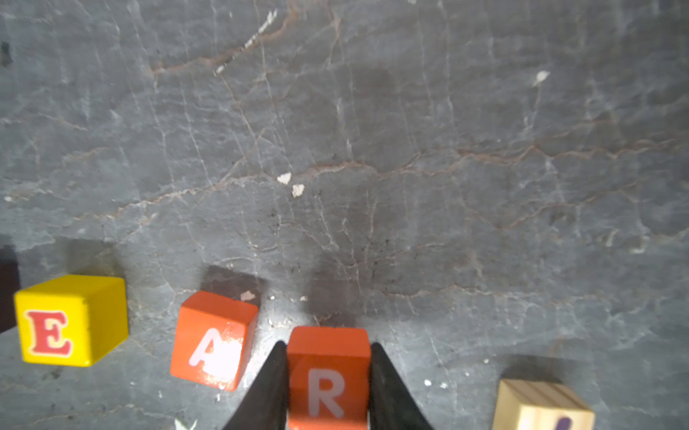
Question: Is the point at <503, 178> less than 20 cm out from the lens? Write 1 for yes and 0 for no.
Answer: 1

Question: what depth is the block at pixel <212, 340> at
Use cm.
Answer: 9.9 cm

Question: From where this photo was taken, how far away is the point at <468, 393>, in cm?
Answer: 11.4 cm

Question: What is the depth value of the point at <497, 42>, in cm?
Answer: 9.5 cm

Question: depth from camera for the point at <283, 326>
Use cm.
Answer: 11.3 cm

